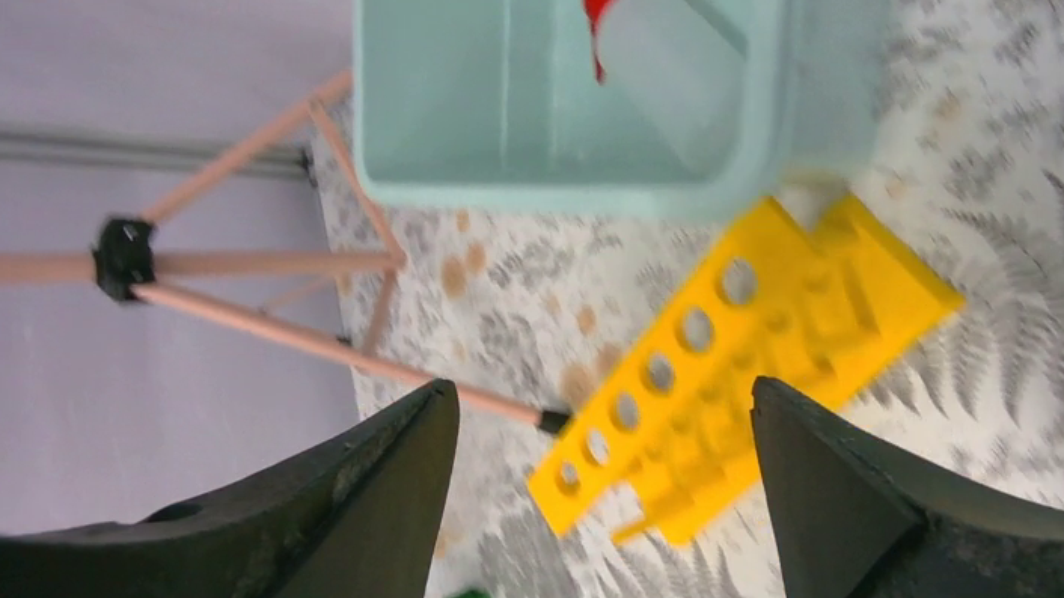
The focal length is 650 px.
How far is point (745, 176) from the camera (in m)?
0.213
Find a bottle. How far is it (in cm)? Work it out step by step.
Location: (665, 56)
Edges: (628, 96), (704, 18)
Apparent span = √((704 - 628)² + (96 - 18)²) = 109 px
Actual span ≈ 5.7 cm
Distance = focal length × actual span / apparent span = 650 × 5.7 / 109 = 34.0 cm
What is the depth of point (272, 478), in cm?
8.8
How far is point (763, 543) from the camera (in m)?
0.387
